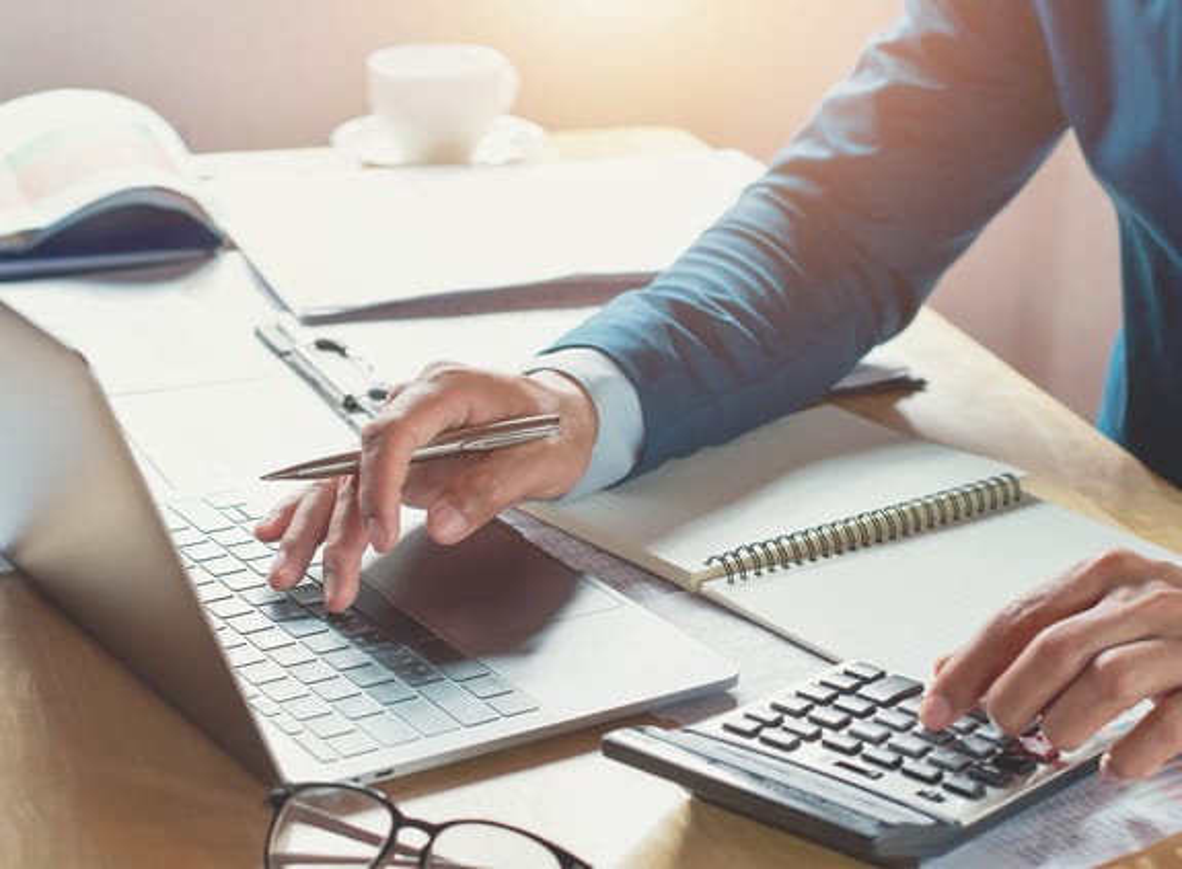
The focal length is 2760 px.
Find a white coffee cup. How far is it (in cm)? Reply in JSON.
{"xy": [438, 97], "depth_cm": 189.9}
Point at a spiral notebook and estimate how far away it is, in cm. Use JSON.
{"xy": [841, 535], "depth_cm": 129.4}
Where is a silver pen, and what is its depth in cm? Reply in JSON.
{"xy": [432, 448], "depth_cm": 127.2}
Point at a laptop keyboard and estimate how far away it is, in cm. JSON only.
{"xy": [325, 652], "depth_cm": 117.6}
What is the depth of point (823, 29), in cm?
234.5
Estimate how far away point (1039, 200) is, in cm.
248.8
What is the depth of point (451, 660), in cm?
117.5
